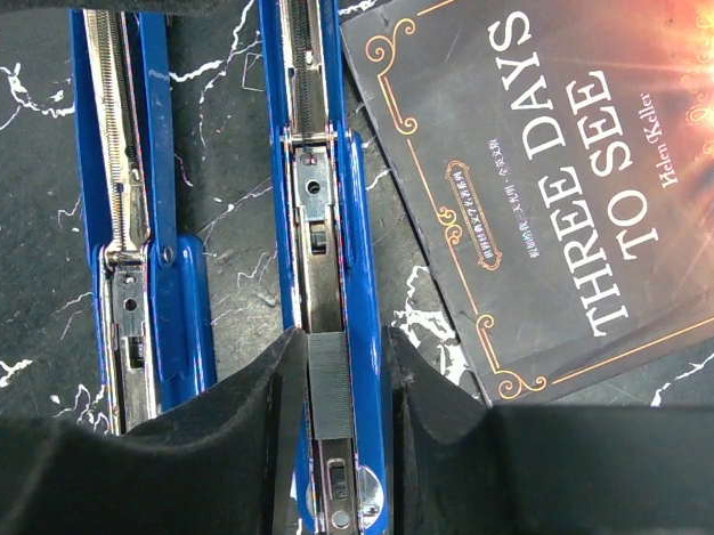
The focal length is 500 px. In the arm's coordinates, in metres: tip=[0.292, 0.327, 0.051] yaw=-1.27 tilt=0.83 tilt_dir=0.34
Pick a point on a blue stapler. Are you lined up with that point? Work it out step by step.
Blue stapler: pixel (146, 259)
Spot straight below the gripper: (342, 334)
Gap right in the picture ≈ -0.062 m
Gap up in the picture ≈ 0.023 m
Picture right, in the arm's axes = (cos(yaw), sin(yaw)) = (cos(-1.27), sin(-1.27)) = (0.296, -0.955)
Picture up, in the arm's axes = (-sin(yaw), cos(yaw)) = (0.955, 0.296)
Move = gap right · picture right + gap up · picture up = -0.062 · (0.296, -0.955) + 0.023 · (0.955, 0.296) = (0.004, 0.066) m
New position = tip + move = (0.292, 0.327) + (0.004, 0.066) = (0.296, 0.393) m
Distance to move = √(0.004² + 0.066²) = 0.066 m
Lined up (within 0.02 m)? 0.066 ≥ 0.02, so no
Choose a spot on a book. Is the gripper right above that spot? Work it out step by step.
Book: pixel (613, 131)
Spot straight below the gripper: (342, 334)
Gap right in the picture ≈ 0.089 m
Gap up in the picture ≈ 0.065 m
Picture right, in the arm's axes = (cos(yaw), sin(yaw)) = (cos(-1.27), sin(-1.27)) = (0.296, -0.955)
Picture up, in the arm's axes = (-sin(yaw), cos(yaw)) = (0.955, 0.296)
Move = gap right · picture right + gap up · picture up = 0.089 · (0.296, -0.955) + 0.065 · (0.955, 0.296) = (0.088, -0.066) m
New position = tip + move = (0.292, 0.327) + (0.088, -0.066) = (0.380, 0.261) m
Distance to move = √(0.088² + (-0.066)²) = 0.110 m
Lined up (within 0.02 m)? 0.110 ≥ 0.02, so no
